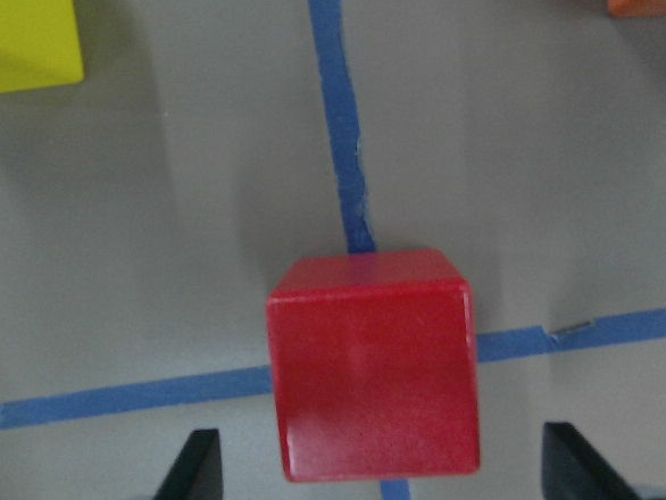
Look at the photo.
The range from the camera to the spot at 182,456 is 13.0 centimetres.
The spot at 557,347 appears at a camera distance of 17.3 centimetres.
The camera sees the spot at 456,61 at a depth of 16.1 centimetres.
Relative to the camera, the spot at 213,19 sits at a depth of 16.3 centimetres.
